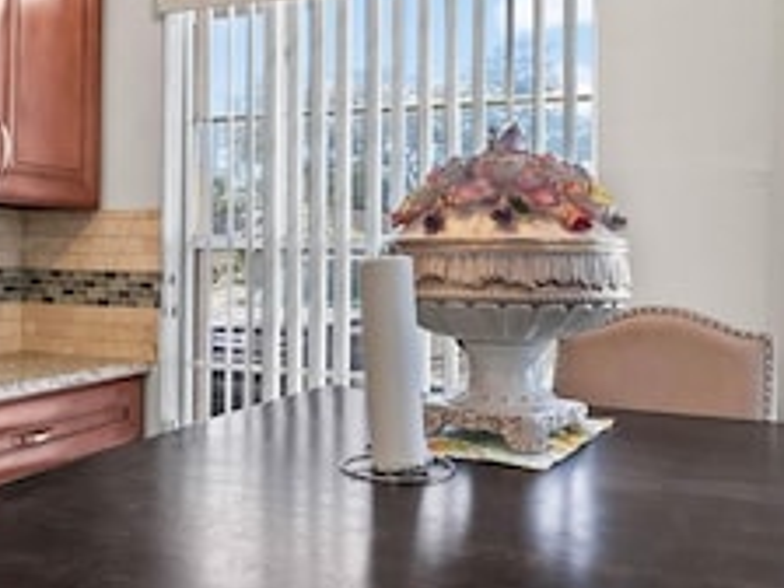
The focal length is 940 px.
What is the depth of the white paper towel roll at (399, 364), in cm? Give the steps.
Edges: (388, 254), (396, 474)
True size ≈ 27.8 cm
Size in the image = √((396 − 388)² + (474 − 254)²) = 220 px
Distance from the camera = focal length × true size / size in the image = 940 × 27.8 / 220 = 118.8 cm
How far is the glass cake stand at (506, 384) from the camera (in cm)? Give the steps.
Edges: (416, 308), (621, 308)
True size ≈ 29.5 cm
Size in the image = 621 − 416 = 205 px
Distance from the camera = focal length × true size / size in the image = 940 × 29.5 / 205 = 135.3 cm
